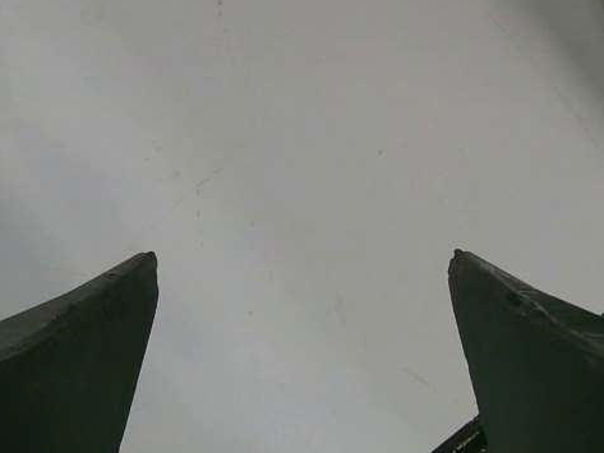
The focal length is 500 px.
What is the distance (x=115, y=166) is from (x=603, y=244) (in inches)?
17.12

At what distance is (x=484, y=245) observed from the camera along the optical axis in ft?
1.43

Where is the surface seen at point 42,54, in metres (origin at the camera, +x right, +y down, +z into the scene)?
(-0.227, -0.151, 0.430)

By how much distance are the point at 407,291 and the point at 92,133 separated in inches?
12.09

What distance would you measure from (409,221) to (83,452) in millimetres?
363

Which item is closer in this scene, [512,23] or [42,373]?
[42,373]

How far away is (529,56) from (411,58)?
106 mm

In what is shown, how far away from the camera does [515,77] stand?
432mm

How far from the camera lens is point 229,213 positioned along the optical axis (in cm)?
43.4

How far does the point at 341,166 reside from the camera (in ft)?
1.42

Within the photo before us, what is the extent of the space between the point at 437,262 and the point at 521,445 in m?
0.34

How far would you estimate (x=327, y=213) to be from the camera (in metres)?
0.43

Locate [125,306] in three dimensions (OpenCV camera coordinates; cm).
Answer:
(-4.3, 2.0, 12.4)

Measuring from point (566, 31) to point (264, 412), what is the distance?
0.43 meters

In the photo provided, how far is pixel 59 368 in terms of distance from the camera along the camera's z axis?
0.303 ft

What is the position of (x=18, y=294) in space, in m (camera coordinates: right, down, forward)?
(-0.245, 0.058, 0.436)

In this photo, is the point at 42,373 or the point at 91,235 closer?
the point at 42,373

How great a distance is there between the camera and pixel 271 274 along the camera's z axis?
43.5 centimetres

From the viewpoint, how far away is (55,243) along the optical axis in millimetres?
434

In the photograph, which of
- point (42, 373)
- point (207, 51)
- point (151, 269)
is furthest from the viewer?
point (207, 51)

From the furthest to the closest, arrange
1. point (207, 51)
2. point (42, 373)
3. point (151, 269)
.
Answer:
point (207, 51), point (151, 269), point (42, 373)

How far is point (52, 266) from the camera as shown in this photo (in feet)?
1.43
